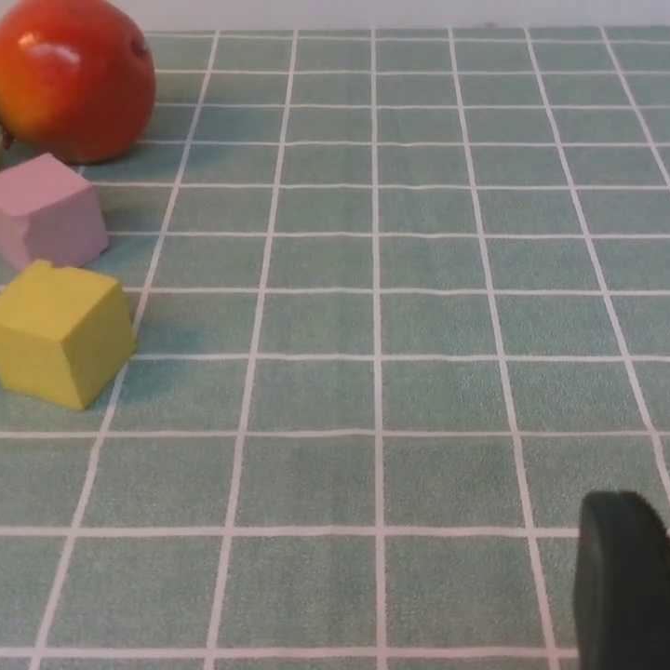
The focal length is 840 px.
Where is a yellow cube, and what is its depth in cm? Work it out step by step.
Position in the image: (57, 328)
Edges: (37, 397), (75, 268)
Apparent size = √((75 − 37)² + (397 − 268)²) = 134 px
Physical size ≈ 4.9 cm
Depth = focal length × physical size / apparent size = 840 × 4.9 / 134 = 30.7 cm
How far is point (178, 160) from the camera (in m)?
0.433
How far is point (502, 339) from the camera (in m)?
0.336
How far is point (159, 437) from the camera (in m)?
0.299
